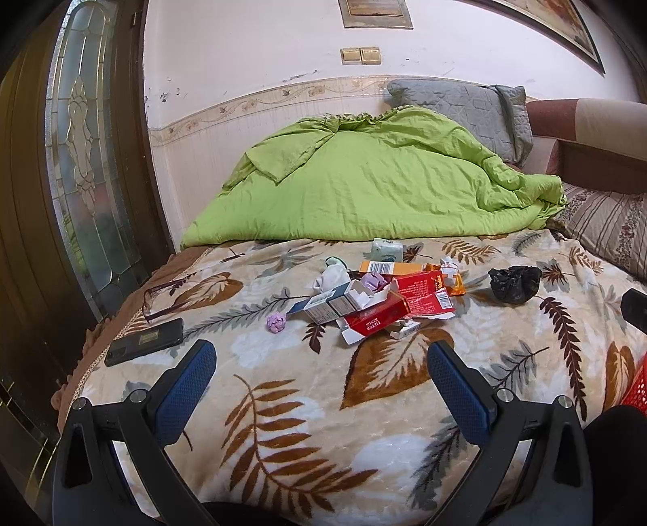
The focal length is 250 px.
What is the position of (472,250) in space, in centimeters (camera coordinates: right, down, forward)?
(35.6, -4.6, 51.1)

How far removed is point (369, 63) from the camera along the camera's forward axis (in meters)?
0.779

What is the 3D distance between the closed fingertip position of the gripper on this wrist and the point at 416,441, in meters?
0.151

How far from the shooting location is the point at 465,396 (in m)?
0.070

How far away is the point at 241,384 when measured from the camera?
251 mm

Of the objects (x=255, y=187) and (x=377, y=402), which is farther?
(x=255, y=187)

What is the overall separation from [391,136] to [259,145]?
1.600 ft

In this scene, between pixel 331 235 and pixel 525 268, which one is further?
pixel 331 235

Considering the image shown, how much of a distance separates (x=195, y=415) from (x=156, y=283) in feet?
1.459

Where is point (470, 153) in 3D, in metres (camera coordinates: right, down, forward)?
(0.518, -0.407, 0.688)

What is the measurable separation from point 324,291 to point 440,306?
0.564ft

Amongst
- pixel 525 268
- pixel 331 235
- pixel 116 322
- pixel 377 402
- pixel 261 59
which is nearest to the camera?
pixel 377 402

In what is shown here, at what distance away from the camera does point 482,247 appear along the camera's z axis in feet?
1.659

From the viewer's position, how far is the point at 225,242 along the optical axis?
701 millimetres

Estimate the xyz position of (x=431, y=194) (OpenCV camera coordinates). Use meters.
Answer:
(0.327, -0.225, 0.670)

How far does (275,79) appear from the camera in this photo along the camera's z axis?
82.6 cm

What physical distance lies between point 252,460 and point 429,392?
18.4 cm

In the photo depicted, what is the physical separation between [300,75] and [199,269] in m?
0.887

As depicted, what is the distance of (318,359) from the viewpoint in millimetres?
281

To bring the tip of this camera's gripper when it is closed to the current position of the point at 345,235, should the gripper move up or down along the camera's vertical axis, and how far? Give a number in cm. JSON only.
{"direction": "up", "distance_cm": 12.3}

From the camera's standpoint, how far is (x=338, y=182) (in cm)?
67.3

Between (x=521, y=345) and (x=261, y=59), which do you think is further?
(x=261, y=59)

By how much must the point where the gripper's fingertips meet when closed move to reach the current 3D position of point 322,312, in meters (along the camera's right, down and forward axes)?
(0.001, 0.023, 0.199)

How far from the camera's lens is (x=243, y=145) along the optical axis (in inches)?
37.63

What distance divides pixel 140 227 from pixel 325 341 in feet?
3.323

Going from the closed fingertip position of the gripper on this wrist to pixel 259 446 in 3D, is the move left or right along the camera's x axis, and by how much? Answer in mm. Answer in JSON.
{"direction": "left", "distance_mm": 58}

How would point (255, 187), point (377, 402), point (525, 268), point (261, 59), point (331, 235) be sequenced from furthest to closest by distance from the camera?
point (261, 59)
point (255, 187)
point (331, 235)
point (525, 268)
point (377, 402)
